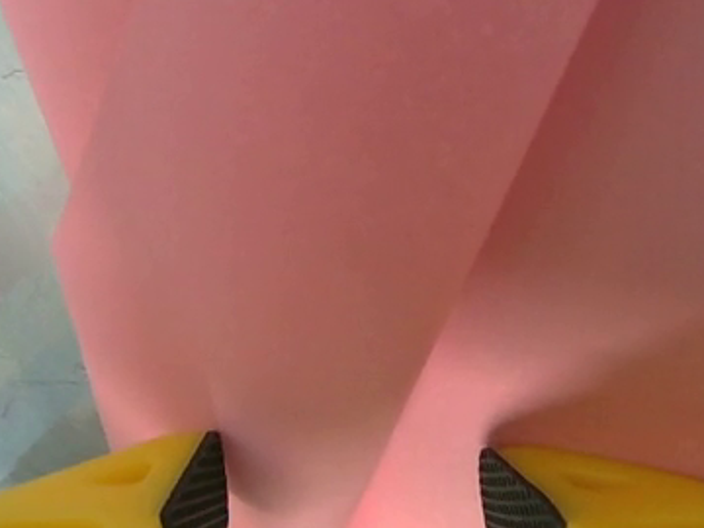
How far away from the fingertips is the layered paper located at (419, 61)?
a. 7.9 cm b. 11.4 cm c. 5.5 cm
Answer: c.
